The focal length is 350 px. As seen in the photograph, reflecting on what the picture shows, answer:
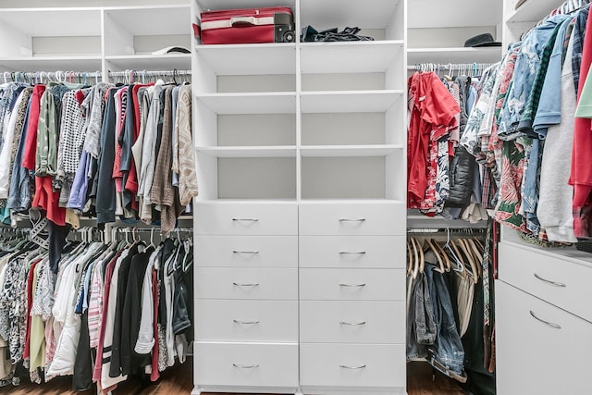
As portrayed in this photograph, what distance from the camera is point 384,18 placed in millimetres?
2137

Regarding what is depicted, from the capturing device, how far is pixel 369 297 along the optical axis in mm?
1837

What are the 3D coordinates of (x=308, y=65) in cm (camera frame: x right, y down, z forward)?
(7, -79, 211)

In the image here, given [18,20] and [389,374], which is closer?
[389,374]

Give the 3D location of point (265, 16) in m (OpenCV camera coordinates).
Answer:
(-0.16, -0.95, 1.85)

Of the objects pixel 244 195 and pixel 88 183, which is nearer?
pixel 88 183

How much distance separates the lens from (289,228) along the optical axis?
1848 mm

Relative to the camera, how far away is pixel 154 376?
1.86m

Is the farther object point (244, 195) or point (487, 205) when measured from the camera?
point (244, 195)

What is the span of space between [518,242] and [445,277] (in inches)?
23.6

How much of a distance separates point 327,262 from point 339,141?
2.73 ft

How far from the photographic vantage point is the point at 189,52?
2115 millimetres

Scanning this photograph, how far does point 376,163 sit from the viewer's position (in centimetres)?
228

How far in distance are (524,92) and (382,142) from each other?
1.11 metres

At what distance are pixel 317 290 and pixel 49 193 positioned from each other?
57.4 inches

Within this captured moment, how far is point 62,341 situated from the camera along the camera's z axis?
1.78 metres

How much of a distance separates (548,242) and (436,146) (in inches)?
28.5

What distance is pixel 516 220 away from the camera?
129 cm

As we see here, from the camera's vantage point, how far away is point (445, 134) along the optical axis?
184 centimetres

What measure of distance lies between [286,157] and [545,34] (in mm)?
1475

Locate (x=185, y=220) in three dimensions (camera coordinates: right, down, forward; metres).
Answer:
(-0.73, 0.15, 2.33)
